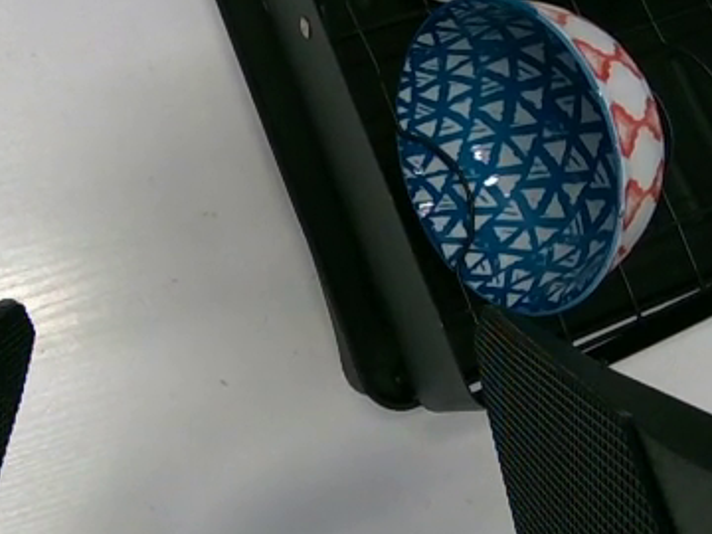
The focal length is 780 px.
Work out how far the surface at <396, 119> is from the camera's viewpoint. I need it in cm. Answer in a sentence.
The picture puts the surface at <396, 119> at a depth of 32.7 cm.

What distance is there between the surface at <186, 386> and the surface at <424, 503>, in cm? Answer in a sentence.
The surface at <186, 386> and the surface at <424, 503> are 12.1 cm apart.

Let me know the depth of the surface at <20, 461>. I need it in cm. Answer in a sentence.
The scene depth at the surface at <20, 461> is 31.9 cm.

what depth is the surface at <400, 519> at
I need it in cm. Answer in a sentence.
In camera coordinates, the surface at <400, 519> has a depth of 36.0 cm.

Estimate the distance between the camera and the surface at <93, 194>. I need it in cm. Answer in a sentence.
Measured from the camera, the surface at <93, 194> is 34.4 cm away.

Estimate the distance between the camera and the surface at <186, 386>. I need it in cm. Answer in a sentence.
In this image, the depth of the surface at <186, 386> is roughly 34.2 cm.

